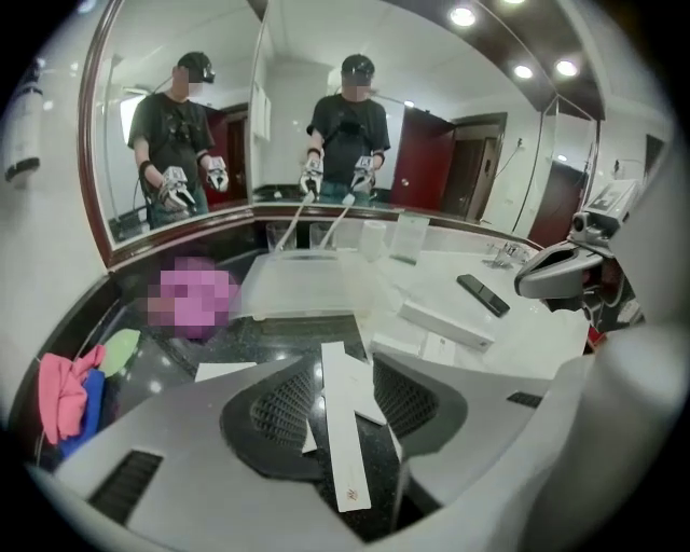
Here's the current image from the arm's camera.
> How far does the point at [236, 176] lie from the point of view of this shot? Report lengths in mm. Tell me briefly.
That's 1954 millimeters.
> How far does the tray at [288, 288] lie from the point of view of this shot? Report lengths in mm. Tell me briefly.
That's 278 millimeters.
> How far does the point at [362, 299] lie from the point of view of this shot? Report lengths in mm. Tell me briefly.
That's 271 millimeters.
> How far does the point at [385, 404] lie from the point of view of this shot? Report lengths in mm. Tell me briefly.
That's 84 millimeters.
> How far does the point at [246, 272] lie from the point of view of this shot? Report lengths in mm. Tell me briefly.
That's 370 millimeters.
